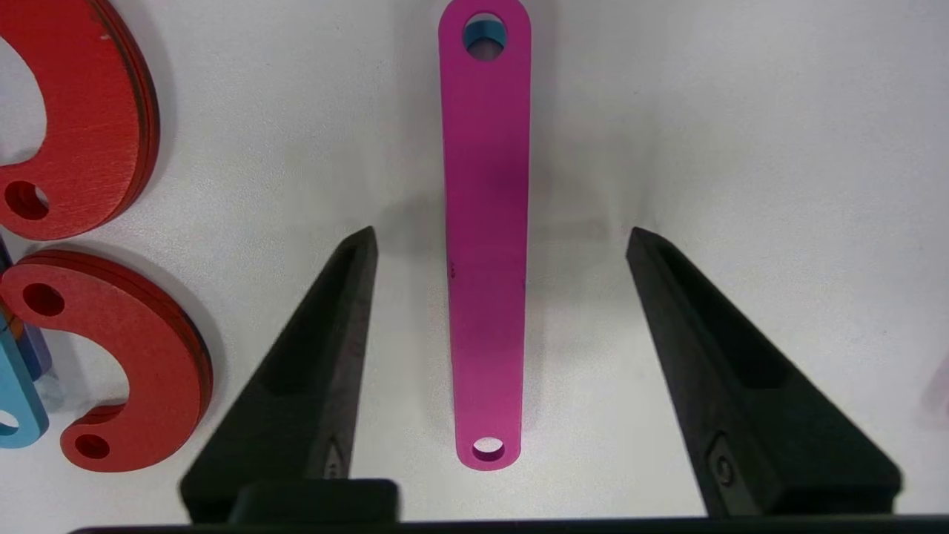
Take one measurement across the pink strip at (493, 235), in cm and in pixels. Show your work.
Physical span ≈ 2.0 cm
Endpoints: (446, 235), (527, 235)
Span in the image = 527 − 446 = 81 px
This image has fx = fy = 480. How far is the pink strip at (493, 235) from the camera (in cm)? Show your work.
Distance from the camera = focal length × physical span / span in the image = 480 × 2.0 / 81 = 11.9 cm
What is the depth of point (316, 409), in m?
0.073
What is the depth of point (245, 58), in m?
0.111
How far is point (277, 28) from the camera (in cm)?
10.9
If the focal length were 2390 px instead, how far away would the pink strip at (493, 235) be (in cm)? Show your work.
Distance from the camera = focal length × physical span / span in the image = 2390 × 2.0 / 81 = 59.0 cm
